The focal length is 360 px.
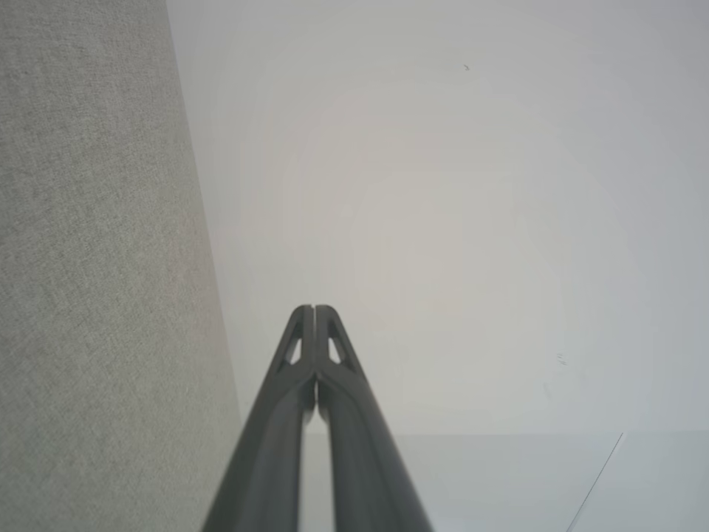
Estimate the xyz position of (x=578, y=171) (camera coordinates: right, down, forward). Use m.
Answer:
(0.303, -0.129, 0.514)

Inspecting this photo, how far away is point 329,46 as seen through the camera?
1.529 feet

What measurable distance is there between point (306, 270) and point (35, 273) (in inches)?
18.45

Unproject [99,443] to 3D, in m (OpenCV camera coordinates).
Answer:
(-0.140, 0.099, 0.187)

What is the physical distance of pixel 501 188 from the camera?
1.753 ft

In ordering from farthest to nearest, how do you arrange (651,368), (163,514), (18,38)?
(651,368)
(163,514)
(18,38)

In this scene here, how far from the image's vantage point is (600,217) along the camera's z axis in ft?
1.796

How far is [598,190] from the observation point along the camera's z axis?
52.6 cm

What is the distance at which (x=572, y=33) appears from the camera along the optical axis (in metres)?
0.430

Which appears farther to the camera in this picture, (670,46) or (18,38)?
(670,46)

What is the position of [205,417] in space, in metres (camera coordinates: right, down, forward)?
(-0.150, 0.153, 0.355)

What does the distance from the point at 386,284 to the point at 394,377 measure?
0.205 meters

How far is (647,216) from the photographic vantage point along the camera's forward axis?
1.774ft

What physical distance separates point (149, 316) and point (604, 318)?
2.230 feet

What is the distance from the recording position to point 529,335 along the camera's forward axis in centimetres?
65.8

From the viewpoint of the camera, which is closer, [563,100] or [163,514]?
[163,514]

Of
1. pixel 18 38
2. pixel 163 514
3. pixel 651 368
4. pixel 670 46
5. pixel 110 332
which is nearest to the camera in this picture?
pixel 18 38

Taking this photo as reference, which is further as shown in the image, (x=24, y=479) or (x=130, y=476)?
(x=130, y=476)

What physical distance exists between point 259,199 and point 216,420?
323 millimetres

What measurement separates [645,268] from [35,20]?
0.745 meters

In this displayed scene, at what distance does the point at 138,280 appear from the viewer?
8.98 inches

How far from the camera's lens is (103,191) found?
193 millimetres

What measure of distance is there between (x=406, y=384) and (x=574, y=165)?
0.464 m
